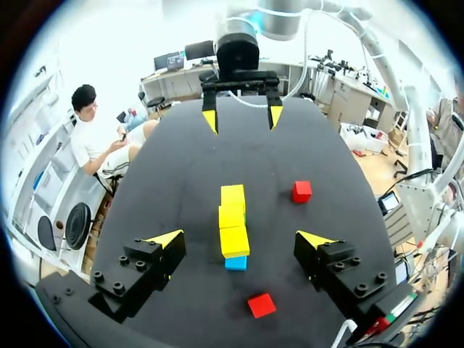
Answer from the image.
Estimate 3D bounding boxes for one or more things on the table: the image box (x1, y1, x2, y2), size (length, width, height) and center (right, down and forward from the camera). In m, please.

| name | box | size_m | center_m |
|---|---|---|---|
| red cube | [292, 181, 312, 204] | [0.034, 0.030, 0.030] | [0.134, 0.038, 0.276] |

